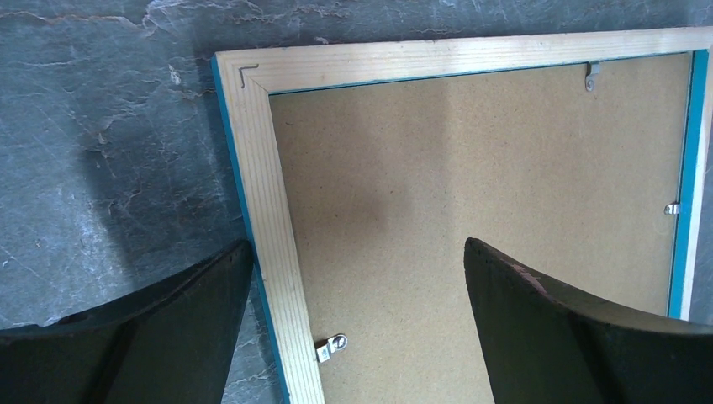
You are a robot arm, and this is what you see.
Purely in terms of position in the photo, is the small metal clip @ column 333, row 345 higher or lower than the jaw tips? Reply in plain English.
The small metal clip @ column 333, row 345 is lower in the photo.
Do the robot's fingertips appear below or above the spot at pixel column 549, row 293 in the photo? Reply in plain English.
In the photo, the robot's fingertips are above the spot at pixel column 549, row 293.
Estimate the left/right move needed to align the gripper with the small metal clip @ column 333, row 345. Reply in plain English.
Roughly 0.5 inches left.
